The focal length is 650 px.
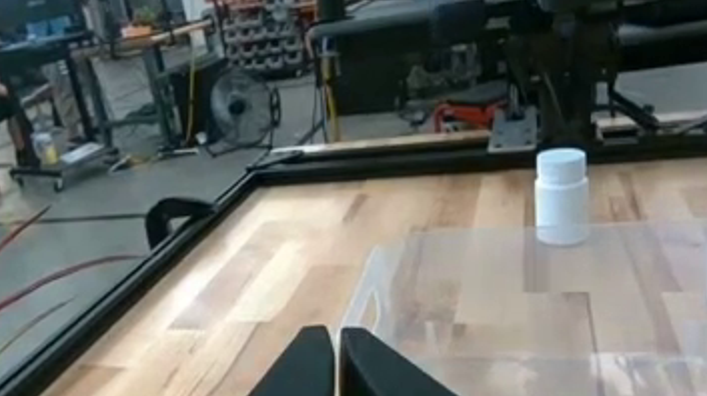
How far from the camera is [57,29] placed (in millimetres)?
3621

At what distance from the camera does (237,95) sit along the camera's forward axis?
3634 mm

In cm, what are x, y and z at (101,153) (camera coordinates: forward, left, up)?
(366.6, 147.6, 26.6)

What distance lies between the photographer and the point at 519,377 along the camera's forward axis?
1.091 feet

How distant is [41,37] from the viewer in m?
3.582

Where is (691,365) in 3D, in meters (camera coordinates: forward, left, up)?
(0.327, -0.162, -0.081)

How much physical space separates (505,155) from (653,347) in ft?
1.341

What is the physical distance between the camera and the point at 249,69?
11.895 ft

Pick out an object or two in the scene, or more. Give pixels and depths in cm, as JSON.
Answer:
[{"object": "basket", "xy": [591, 357], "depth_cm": 34.0}]

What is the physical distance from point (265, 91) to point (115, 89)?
1019 mm

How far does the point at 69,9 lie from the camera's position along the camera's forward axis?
11.934 ft

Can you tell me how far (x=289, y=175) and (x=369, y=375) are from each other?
703mm

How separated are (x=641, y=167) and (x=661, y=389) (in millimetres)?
385

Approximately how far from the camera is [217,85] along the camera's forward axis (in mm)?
3605

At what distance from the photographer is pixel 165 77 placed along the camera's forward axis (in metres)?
3.623
